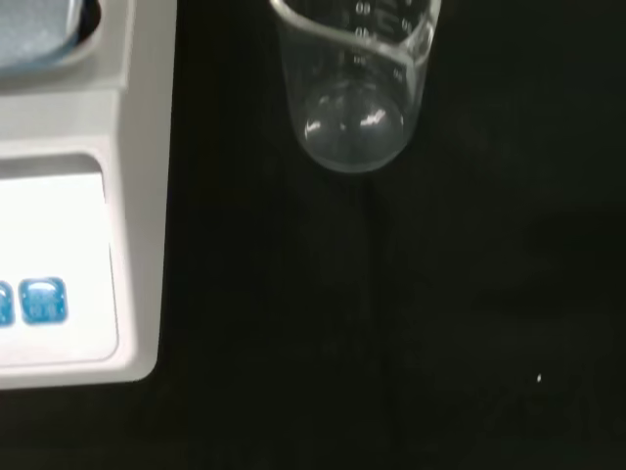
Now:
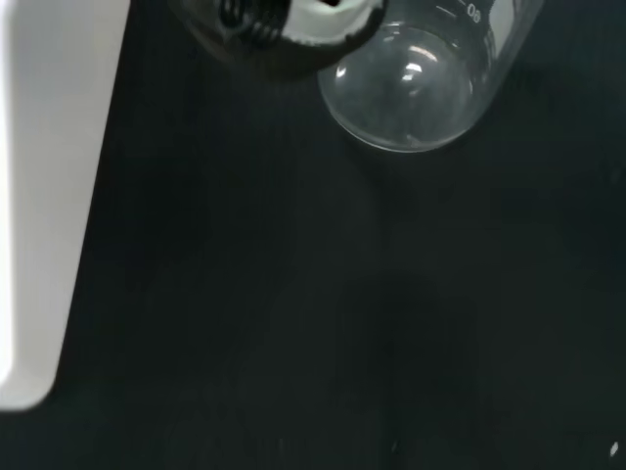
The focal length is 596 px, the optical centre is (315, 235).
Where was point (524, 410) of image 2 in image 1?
[477, 358]
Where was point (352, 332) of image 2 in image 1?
[354, 312]
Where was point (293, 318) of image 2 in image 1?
[312, 306]
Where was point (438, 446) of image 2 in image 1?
[418, 386]
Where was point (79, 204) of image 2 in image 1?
[158, 238]
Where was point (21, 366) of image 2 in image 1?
[137, 351]
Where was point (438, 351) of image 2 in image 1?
[416, 321]
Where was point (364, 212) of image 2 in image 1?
[357, 225]
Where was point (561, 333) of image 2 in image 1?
[503, 302]
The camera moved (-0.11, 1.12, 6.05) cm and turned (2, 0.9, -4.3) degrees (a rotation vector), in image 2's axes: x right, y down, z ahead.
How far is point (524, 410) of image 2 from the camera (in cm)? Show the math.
In image 1: (477, 358)
Lens distortion: small
Corrected for the turn = (477, 358) rotated by (-2, -0.9, 4.3) degrees = (458, 391)
Parallax in x = 458 − 524 = -66 px
Pixels from centre = 458 − 315 = 143 px
Depth = (focal length × move right − pixels from centre × move ahead) / parallax = (596 × (-0.11) − 143 × 6.05) / (-66) = (-65.56 − 865.15) / (-66) = -930.71 / (-66) = 14.1 cm
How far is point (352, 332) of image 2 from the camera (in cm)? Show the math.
In image 1: (354, 312)
Lens distortion: small
Corrected for the turn = (354, 312) rotated by (-2, -0.9, 4.3) degrees = (338, 336)
Parallax in x = 338 − 352 = -14 px
Pixels from centre = 338 − 315 = 23 px
Depth = (focal length × move right − pixels from centre × move ahead) / parallax = (596 × (-0.11) − 23 × 6.05) / (-14) = (-65.56 − 139.15) / (-14) = -204.71 / (-14) = 14.6 cm
